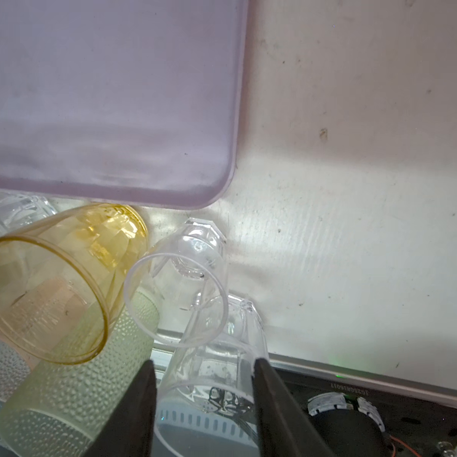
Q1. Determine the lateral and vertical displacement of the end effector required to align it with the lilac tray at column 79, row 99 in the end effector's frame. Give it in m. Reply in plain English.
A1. Move 0.084 m to the left and 0.082 m up.

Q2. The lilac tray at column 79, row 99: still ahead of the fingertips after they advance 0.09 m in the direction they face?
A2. yes

